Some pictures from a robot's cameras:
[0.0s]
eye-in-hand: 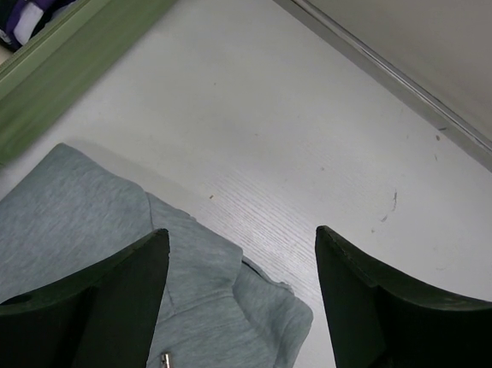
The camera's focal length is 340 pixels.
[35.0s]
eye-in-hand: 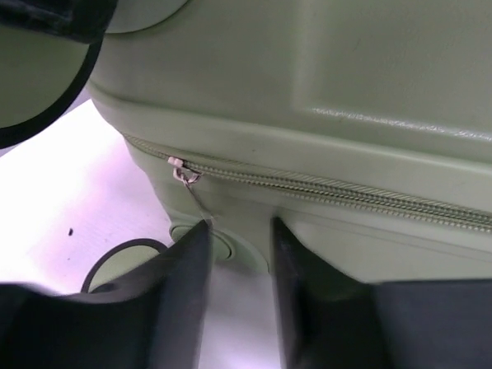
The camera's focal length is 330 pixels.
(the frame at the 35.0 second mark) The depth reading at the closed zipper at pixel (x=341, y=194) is 0.118 meters.
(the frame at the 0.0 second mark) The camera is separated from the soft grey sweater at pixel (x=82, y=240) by 0.289 meters.
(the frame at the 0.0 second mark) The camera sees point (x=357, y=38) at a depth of 0.449 meters.
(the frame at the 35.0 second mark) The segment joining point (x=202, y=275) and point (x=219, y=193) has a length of 0.040 meters.
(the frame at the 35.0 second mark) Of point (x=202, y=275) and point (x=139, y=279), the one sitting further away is point (x=202, y=275).
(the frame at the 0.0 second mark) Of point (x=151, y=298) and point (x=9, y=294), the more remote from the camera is point (x=9, y=294).
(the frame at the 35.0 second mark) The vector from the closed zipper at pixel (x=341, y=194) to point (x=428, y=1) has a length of 0.065 meters.
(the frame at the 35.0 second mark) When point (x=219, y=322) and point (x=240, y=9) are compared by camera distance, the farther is point (x=219, y=322).
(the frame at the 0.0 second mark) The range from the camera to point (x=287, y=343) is 0.300 meters.
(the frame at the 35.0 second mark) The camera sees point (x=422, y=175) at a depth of 0.104 meters.
